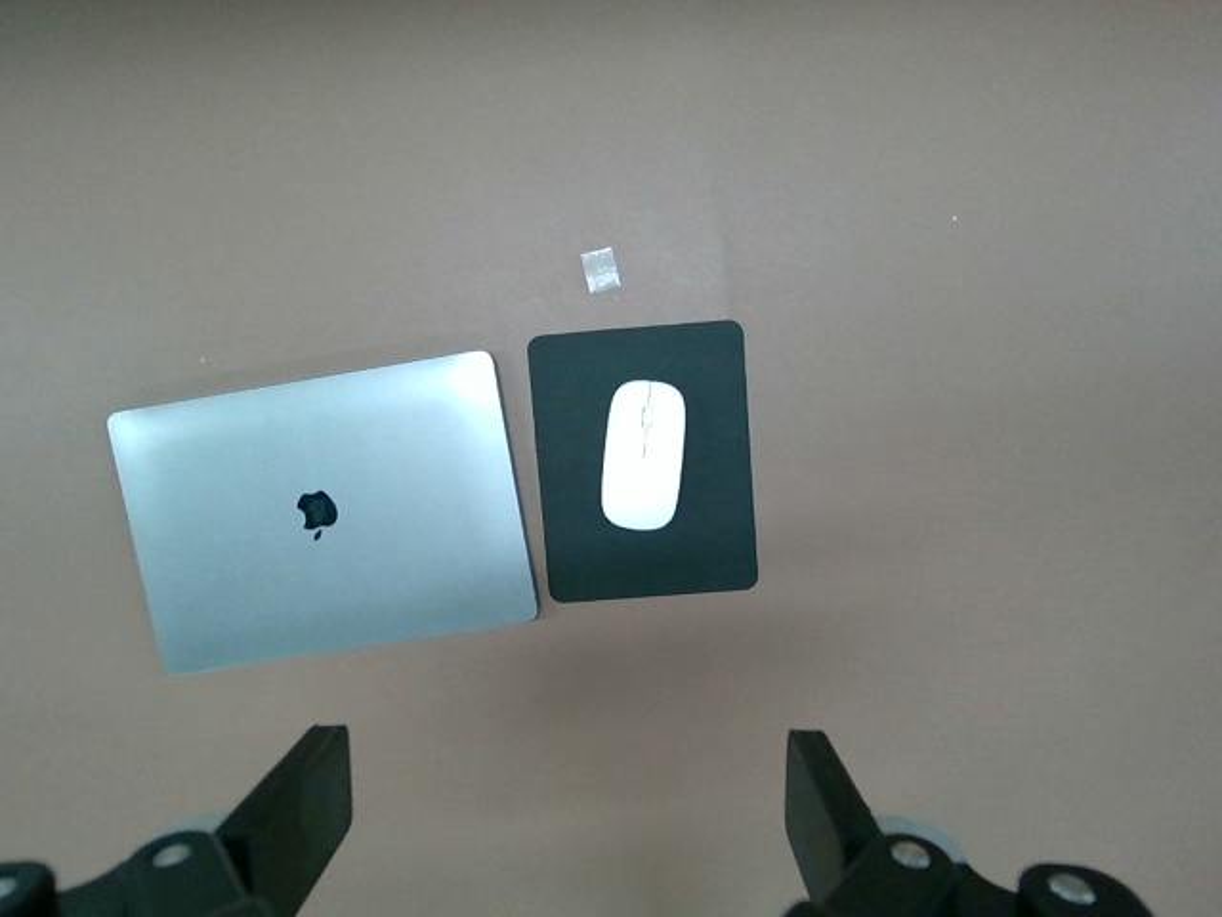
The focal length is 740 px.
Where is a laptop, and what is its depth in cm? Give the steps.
Pixel: (329, 514)
Edges: (136, 548), (514, 484)
Apparent size = sqrt((514 - 136)^2 + (548 - 484)^2) = 383 px
Physical size ≈ 30.3 cm
Distance = focal length * physical size / apparent size = 740 * 30.3 / 383 = 58.5 cm
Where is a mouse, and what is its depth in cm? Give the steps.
Pixel: (646, 419)
Edges: (638, 530), (649, 380)
Apparent size = sqrt((649 - 638)^2 + (530 - 380)^2) = 150 px
Physical size ≈ 11.5 cm
Distance = focal length * physical size / apparent size = 740 * 11.5 / 150 = 56.7 cm
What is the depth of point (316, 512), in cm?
56.6
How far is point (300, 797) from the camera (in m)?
0.127
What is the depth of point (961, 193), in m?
0.544
